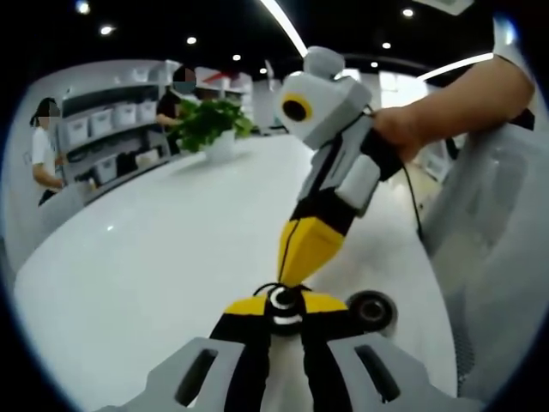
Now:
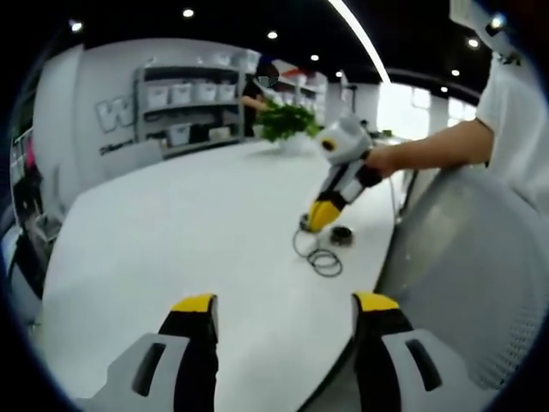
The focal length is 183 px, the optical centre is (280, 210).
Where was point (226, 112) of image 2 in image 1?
[151, 132]
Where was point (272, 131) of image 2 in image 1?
[193, 139]
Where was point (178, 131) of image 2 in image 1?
[105, 166]
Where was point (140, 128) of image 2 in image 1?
[66, 172]
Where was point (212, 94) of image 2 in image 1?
[132, 116]
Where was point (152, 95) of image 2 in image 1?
[72, 131]
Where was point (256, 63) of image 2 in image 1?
[173, 72]
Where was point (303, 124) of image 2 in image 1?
[229, 120]
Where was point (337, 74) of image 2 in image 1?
[261, 70]
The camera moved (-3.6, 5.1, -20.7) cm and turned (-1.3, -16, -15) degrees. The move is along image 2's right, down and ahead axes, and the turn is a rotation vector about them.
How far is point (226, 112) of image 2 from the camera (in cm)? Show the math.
Same point in image 1: (151, 132)
Lens distortion: too large to triangulate
Estimated depth ≈ 264.9 cm
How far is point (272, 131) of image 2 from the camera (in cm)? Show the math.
Same point in image 1: (193, 139)
Lens distortion: too large to triangulate
Estimated depth ≈ 89.5 cm
